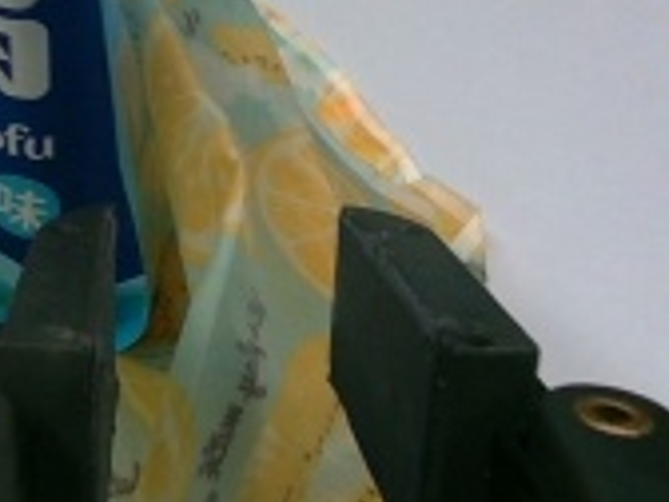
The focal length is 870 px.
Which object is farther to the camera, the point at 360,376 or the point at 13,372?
the point at 360,376

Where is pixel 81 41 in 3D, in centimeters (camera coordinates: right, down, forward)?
(-4.1, -3.4, 13.7)

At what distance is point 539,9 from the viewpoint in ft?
1.299

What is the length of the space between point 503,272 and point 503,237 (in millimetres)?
16

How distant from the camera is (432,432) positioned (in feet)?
0.261

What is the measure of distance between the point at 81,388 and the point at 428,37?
32.6 centimetres

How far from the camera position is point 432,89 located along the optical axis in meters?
0.352

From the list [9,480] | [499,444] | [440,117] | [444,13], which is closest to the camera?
[9,480]

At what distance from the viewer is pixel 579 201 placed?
0.318m

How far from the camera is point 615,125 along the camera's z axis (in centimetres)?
34.8

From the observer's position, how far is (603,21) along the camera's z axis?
0.393 meters

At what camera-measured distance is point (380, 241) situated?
9.7cm

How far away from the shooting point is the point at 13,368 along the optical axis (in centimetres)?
6.9

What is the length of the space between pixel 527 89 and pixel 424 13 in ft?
0.200

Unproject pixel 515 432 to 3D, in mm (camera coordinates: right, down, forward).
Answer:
(15, 16, 80)

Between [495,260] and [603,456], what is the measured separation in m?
0.228

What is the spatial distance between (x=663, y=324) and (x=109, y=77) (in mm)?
202

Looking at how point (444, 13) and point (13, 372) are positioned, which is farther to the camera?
point (444, 13)

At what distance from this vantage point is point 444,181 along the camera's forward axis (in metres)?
0.318

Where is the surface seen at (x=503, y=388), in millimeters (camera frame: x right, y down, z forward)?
(14, 12, 79)

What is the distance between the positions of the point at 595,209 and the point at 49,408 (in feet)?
0.890

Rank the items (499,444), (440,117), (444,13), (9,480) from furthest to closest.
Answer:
(444,13) > (440,117) > (499,444) > (9,480)
